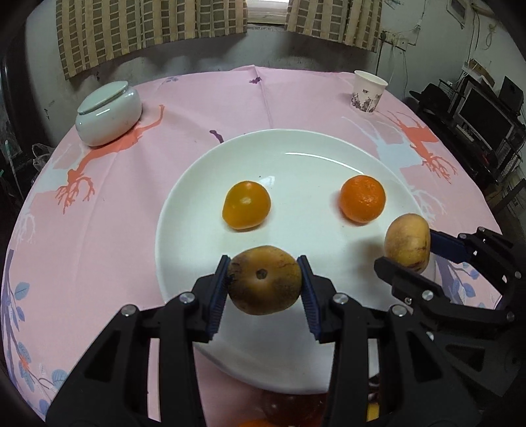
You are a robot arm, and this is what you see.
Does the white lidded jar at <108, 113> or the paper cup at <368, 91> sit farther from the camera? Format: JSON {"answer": "paper cup"}
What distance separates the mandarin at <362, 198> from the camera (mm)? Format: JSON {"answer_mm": 167}
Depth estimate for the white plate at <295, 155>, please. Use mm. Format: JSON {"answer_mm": 227}
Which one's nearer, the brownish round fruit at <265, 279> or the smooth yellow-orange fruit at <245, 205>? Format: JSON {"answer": "brownish round fruit"}
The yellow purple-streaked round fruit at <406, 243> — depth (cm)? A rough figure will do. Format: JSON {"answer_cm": 10}
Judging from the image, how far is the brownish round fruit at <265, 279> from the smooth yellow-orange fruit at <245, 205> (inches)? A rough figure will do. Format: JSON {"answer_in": 3}
